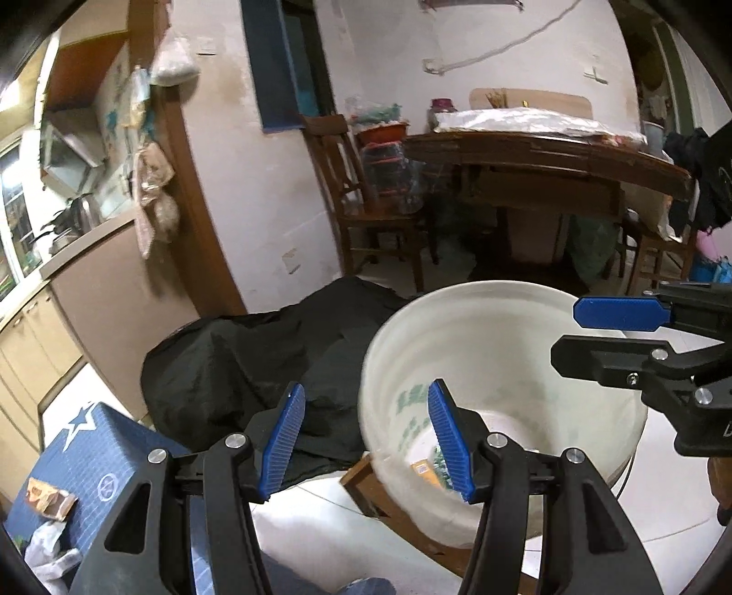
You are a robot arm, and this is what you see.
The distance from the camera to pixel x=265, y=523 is 56 cm.
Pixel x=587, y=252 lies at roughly 96 cm from the camera.
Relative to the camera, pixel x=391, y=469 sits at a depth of 15 cm.
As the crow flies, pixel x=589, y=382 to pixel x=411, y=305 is 22 cm.
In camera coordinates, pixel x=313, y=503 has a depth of 60 cm.
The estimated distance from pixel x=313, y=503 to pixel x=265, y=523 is 15 cm.
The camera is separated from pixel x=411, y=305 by 26 cm.
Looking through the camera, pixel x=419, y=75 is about 122 cm away.
